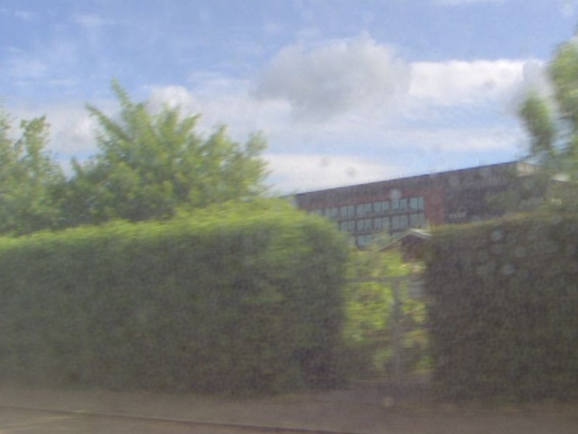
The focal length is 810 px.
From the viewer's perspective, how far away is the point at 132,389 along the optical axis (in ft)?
39.3

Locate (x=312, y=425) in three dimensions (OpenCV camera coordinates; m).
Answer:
(0.26, 2.16, 8.56)

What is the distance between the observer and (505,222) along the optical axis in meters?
8.99

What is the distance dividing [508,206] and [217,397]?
4.66 metres

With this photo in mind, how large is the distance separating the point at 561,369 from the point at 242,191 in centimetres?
947

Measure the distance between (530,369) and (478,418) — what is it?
2.68ft

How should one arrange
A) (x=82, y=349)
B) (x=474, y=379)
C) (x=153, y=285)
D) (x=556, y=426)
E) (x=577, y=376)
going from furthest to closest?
1. (x=82, y=349)
2. (x=153, y=285)
3. (x=474, y=379)
4. (x=577, y=376)
5. (x=556, y=426)

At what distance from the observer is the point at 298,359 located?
1131cm

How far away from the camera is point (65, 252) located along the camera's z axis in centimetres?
1277

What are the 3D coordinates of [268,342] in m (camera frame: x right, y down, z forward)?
(-0.27, 1.58, 10.56)

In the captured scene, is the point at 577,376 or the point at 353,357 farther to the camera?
the point at 353,357

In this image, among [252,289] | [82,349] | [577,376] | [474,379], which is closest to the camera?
[577,376]

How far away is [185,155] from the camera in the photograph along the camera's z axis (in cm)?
1781

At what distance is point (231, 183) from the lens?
1723cm

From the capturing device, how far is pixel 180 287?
1137 centimetres

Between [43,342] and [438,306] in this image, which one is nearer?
[438,306]

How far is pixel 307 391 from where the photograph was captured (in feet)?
36.9

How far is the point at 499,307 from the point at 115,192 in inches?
418

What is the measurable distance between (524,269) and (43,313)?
7.79 m

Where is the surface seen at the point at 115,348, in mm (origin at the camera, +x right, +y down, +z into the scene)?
(-2531, 1873, 12042)

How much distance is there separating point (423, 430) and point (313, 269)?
3580 millimetres

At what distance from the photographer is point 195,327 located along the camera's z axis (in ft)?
36.0

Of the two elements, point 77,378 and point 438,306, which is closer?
point 438,306
